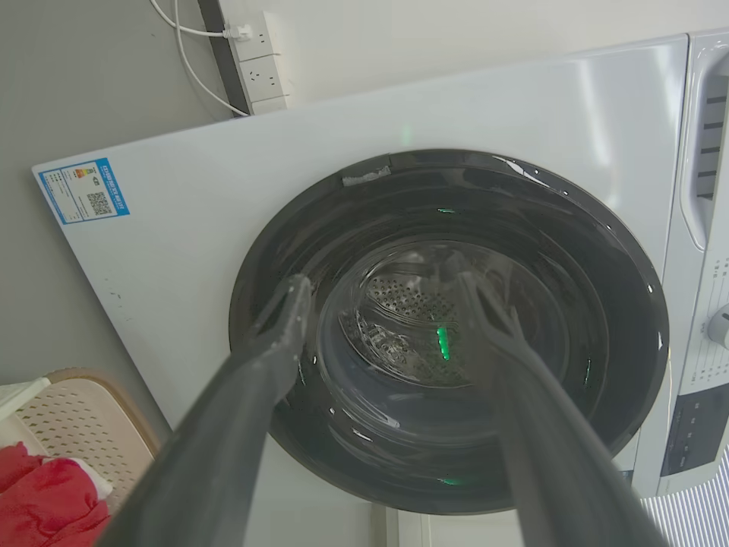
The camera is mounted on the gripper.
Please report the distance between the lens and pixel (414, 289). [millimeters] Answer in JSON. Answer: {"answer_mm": 464}
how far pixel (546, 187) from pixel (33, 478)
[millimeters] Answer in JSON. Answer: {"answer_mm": 615}
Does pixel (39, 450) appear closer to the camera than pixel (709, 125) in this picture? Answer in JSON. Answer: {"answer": false}
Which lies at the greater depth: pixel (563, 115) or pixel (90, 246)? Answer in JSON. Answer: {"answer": "pixel (90, 246)"}
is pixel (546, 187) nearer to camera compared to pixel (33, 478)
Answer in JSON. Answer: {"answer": true}
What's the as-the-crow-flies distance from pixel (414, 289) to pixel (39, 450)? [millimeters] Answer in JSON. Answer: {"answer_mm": 482}
